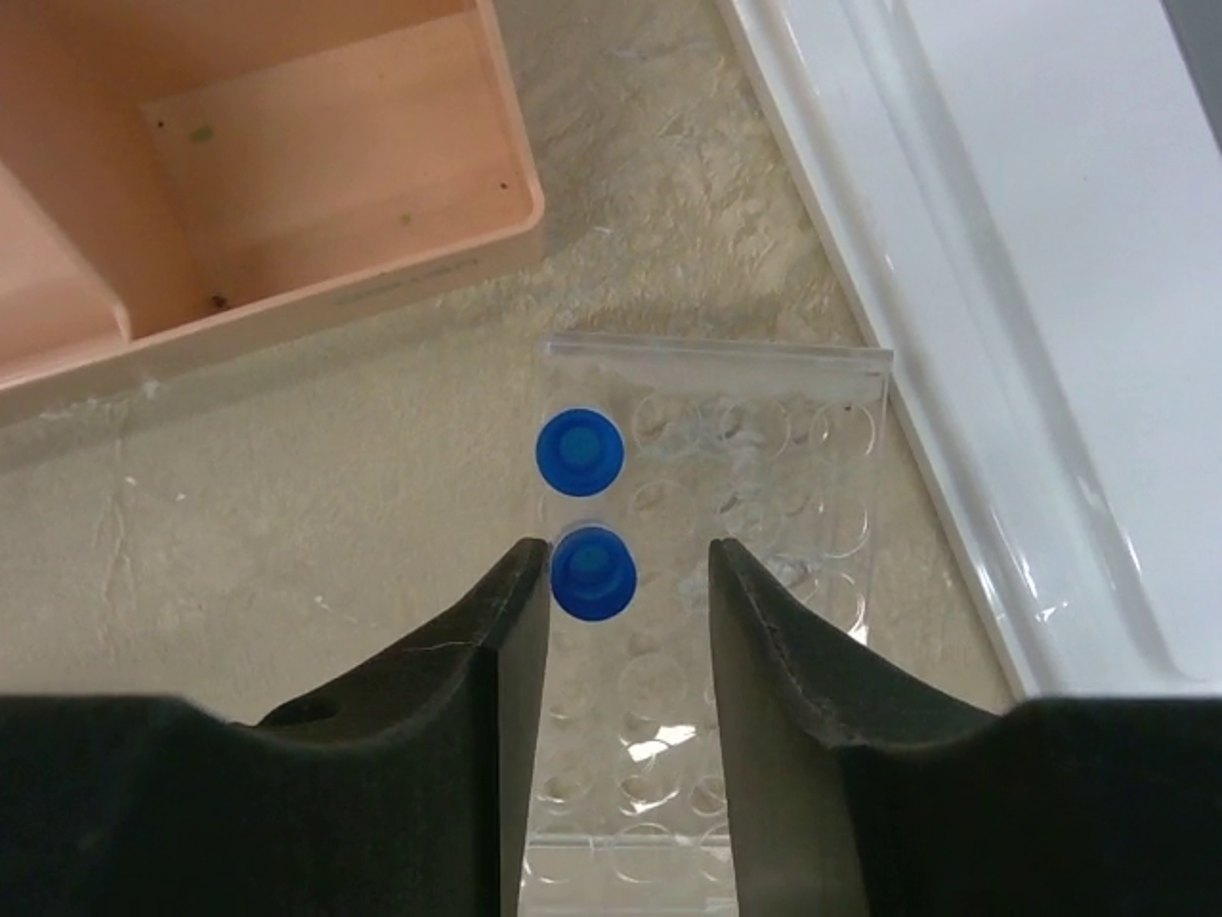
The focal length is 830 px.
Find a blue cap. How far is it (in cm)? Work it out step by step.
Pixel: (590, 564)
Edges: (571, 534), (612, 616)
Size in pixels = √((612 − 571)² + (616 − 534)²) = 92 px
Physical size ≈ 1.3 cm
Distance = focal length × physical size / size in pixels = 830 × 1.3 / 92 = 11.7 cm
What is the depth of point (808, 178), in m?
0.20
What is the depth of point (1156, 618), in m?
0.21
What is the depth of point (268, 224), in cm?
19.3
